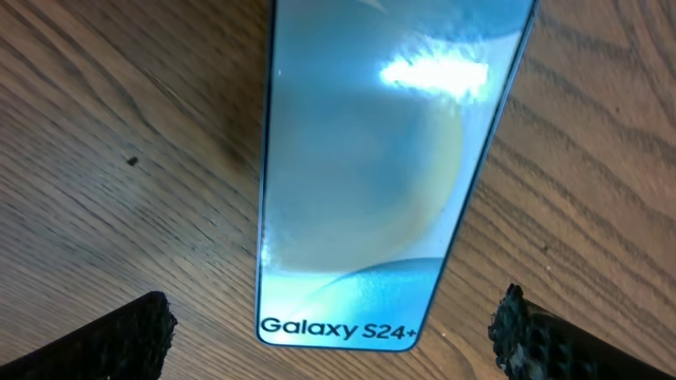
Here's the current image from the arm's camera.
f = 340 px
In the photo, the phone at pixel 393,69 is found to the right of the gripper.
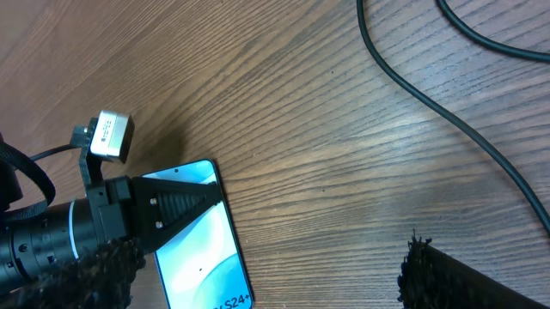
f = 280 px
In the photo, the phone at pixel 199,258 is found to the left of the gripper.
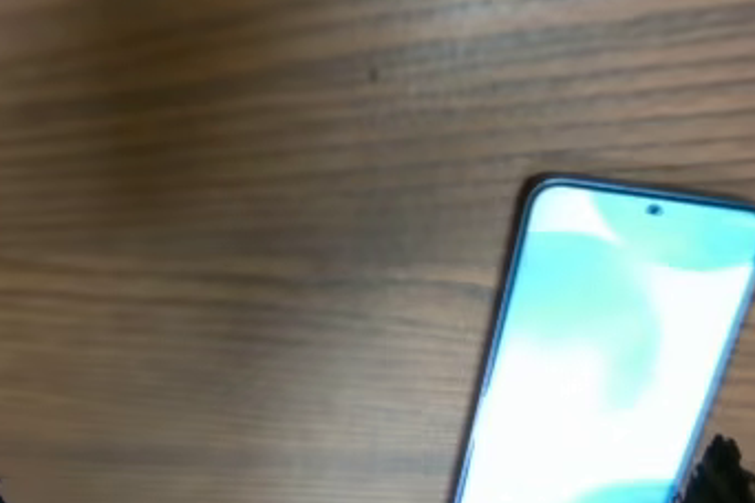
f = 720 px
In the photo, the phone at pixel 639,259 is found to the right of the gripper.
